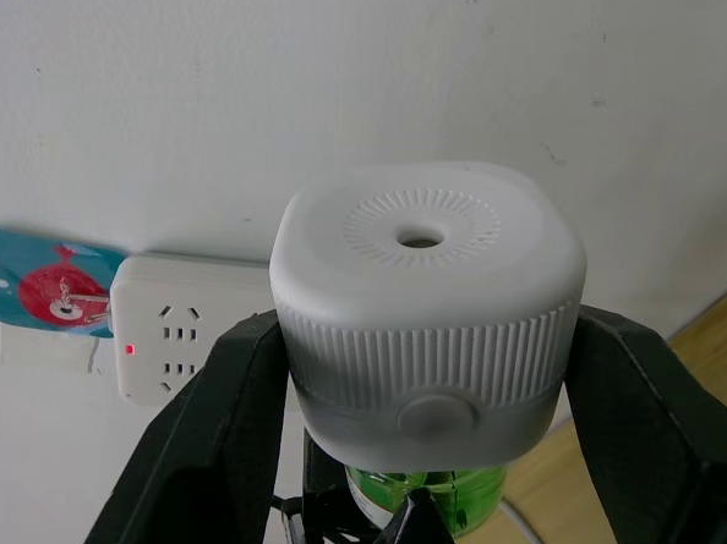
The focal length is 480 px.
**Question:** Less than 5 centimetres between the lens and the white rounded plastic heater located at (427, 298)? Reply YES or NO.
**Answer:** NO

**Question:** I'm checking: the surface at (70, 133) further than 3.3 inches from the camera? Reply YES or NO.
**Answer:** YES

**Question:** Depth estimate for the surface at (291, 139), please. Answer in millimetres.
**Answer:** ~202 millimetres

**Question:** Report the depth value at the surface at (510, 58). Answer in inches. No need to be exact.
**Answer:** ~7 inches

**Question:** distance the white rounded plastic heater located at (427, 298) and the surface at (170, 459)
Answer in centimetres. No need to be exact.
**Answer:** ~4 centimetres

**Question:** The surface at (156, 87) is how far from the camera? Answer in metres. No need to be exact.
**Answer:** ~0.18 metres

